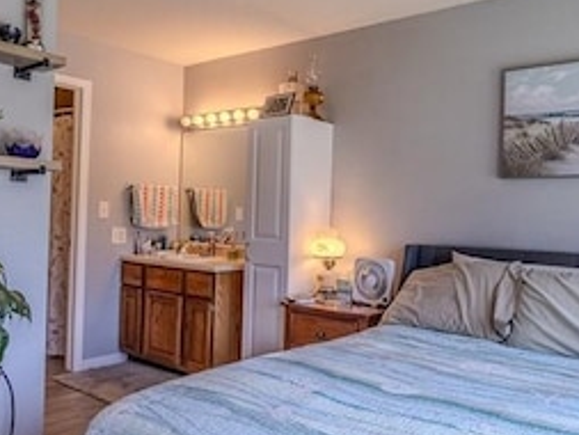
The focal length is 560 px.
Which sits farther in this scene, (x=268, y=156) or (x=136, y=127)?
(x=136, y=127)

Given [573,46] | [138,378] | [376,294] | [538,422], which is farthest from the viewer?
[138,378]

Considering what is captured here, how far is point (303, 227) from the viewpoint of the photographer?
3817 millimetres

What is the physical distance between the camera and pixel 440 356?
222 cm

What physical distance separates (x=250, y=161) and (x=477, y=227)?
5.53 feet

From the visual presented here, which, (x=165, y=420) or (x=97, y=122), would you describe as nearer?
(x=165, y=420)

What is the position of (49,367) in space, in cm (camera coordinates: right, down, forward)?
(-186, 116, 446)

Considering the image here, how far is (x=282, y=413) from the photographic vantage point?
59.4 inches

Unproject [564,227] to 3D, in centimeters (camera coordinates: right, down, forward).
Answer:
(147, 5, 293)

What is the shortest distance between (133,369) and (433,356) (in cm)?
288

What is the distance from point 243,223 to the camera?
4.16m

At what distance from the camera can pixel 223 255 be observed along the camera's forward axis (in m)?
4.39

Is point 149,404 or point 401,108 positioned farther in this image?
point 401,108

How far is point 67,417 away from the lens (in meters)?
3.41

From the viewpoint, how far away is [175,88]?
4.88 m

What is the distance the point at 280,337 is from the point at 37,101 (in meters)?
2.05

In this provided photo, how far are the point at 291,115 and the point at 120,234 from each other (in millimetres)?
1801

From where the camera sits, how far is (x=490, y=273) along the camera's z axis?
2.74 meters

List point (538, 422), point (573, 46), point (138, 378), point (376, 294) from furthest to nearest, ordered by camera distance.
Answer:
point (138, 378) → point (376, 294) → point (573, 46) → point (538, 422)

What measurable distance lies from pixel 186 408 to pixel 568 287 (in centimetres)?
174

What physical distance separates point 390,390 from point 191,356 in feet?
8.42

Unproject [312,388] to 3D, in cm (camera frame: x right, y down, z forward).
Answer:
(8, 52, 173)

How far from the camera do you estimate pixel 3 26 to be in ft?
8.69
